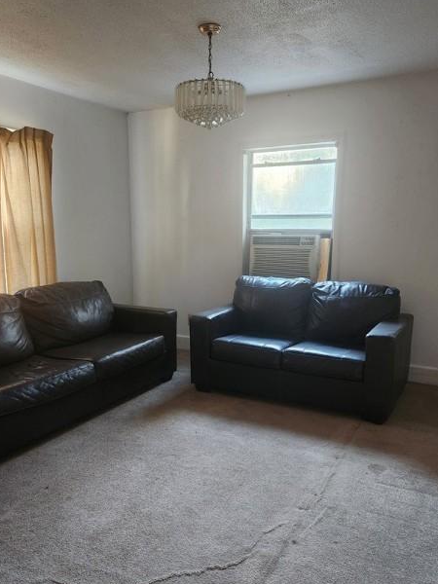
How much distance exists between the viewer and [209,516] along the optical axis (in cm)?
215

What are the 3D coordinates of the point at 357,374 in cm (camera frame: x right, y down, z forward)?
(92, 55, 317)

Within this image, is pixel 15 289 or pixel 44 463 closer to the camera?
pixel 44 463

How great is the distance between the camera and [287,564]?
73.1 inches

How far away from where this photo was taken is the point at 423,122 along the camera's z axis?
3817mm

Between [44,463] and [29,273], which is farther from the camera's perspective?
[29,273]

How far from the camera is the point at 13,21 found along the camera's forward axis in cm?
263

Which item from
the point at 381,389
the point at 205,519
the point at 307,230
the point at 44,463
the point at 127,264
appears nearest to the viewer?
the point at 205,519

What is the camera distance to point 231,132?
4.56 meters

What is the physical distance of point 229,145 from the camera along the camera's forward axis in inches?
181

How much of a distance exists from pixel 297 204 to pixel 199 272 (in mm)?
1215

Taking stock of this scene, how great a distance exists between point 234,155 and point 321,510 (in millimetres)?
3346

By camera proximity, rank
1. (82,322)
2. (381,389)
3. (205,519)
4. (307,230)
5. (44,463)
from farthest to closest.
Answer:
1. (307,230)
2. (82,322)
3. (381,389)
4. (44,463)
5. (205,519)

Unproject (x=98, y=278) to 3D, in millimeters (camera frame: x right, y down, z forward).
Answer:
(-1238, -134, 4782)

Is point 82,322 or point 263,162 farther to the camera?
point 263,162

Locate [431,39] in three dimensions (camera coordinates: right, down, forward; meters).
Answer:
(1.32, -1.57, 3.04)

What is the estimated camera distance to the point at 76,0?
2.37 m

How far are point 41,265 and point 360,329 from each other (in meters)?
2.69

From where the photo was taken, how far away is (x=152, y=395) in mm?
3696

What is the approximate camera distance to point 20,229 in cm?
377

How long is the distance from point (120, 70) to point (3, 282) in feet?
6.11

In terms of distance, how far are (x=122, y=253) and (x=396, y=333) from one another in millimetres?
3036

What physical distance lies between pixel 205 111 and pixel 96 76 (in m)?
1.43
